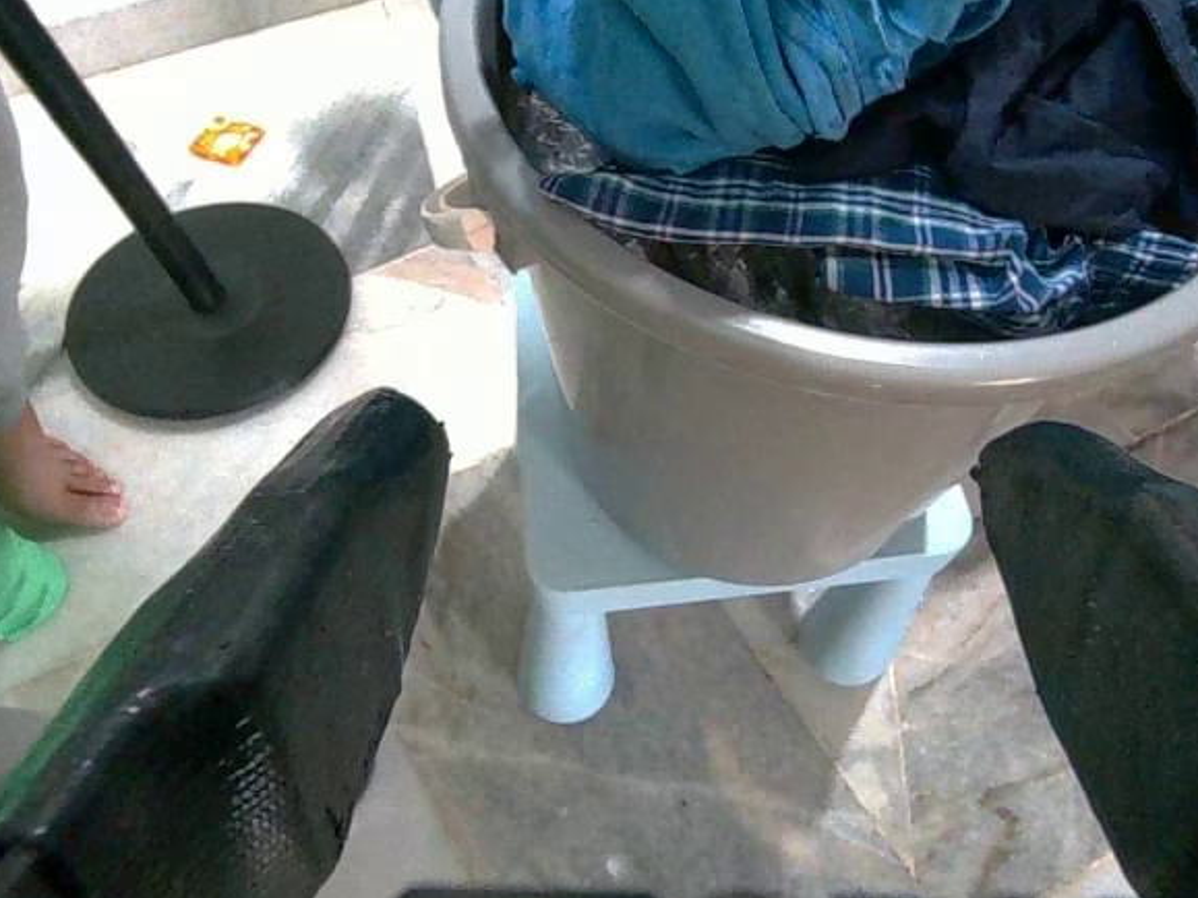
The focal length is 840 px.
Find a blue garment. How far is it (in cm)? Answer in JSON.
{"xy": [694, 58], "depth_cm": 23.7}
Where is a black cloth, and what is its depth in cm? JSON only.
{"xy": [1060, 121], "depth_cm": 26.5}
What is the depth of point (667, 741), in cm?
74.9
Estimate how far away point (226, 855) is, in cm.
6.3
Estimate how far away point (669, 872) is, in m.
0.700
